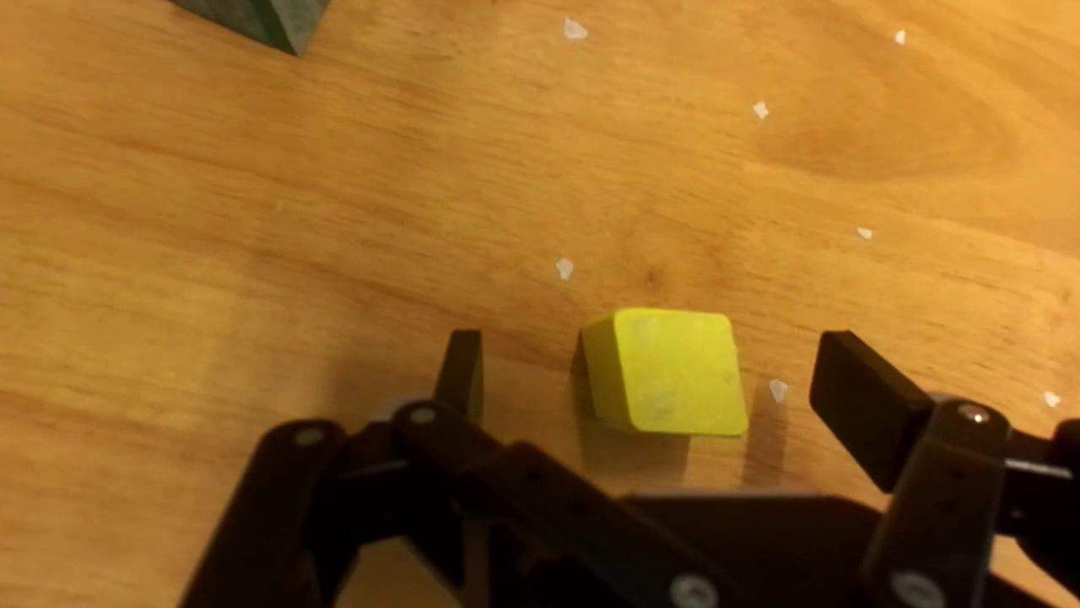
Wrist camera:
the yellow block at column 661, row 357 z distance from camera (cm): 16.5
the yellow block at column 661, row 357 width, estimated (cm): 4.2
